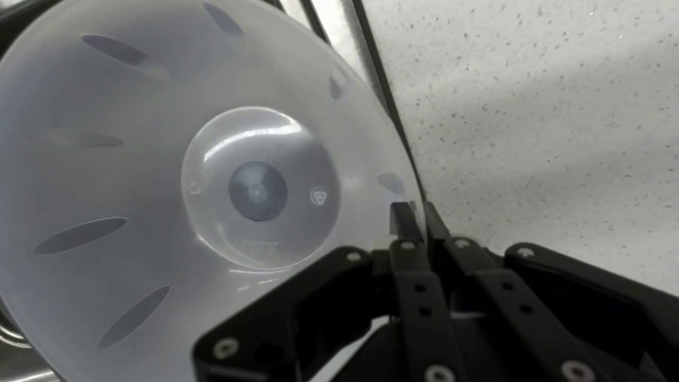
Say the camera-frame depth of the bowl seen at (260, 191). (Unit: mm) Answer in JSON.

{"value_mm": 248}

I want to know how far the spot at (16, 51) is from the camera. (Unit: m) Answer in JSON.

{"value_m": 0.152}

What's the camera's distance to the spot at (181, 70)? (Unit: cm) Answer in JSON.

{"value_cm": 20.4}

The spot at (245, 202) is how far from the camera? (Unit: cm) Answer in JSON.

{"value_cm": 25.1}

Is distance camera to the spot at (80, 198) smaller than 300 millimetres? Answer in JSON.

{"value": true}

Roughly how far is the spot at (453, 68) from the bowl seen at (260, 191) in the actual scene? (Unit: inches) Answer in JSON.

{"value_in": 6.2}

